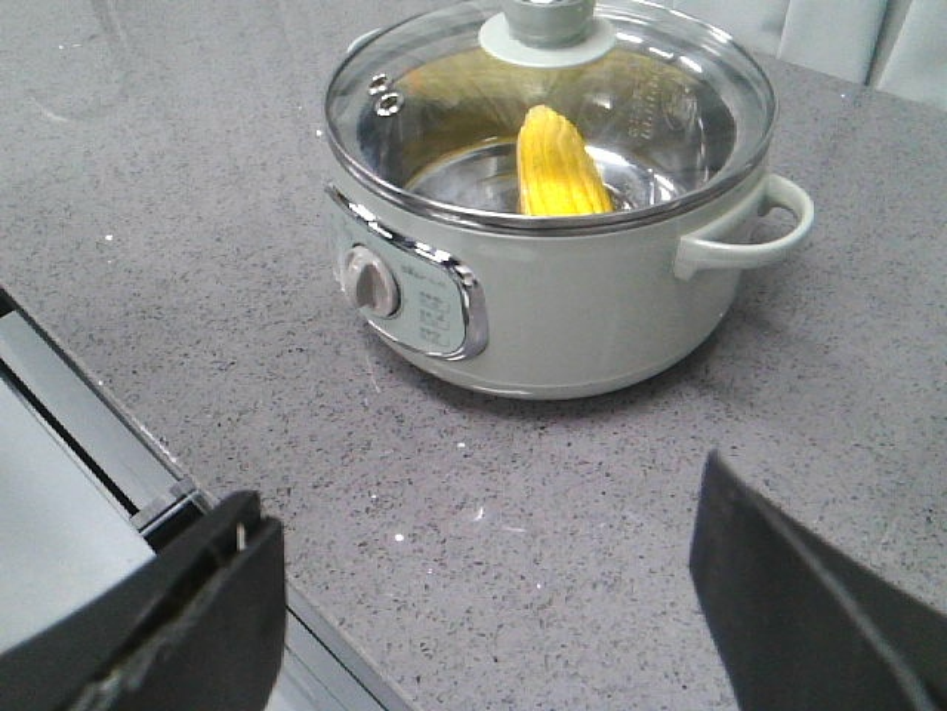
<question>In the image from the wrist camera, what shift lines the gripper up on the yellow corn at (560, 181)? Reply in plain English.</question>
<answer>4.6 centimetres to the right and 0.9 centimetres up to line up with the yellow corn at (560, 181).</answer>
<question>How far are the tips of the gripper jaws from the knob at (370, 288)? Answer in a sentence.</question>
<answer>That's about 27.0 centimetres.</answer>
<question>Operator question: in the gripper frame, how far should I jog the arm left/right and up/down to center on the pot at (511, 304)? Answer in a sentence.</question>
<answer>The alignment correction needed for the pot at (511, 304) in the end effector's frame is 1.5 centimetres to the right and 3.5 centimetres down.</answer>
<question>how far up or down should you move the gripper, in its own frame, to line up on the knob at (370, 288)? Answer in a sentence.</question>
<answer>The gripper's vertical error to the knob at (370, 288), expressed in its own frame, is 3.6 centimetres down.</answer>
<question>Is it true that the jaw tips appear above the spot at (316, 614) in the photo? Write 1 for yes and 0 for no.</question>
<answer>1.</answer>
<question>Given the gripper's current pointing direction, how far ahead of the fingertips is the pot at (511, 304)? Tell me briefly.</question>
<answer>23.0 centimetres in the pointing direction.</answer>
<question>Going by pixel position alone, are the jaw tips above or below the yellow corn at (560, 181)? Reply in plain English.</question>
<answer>In the camera image, the jaw tips are below the yellow corn at (560, 181).</answer>
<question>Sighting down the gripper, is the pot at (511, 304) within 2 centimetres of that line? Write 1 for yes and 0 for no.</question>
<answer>0</answer>
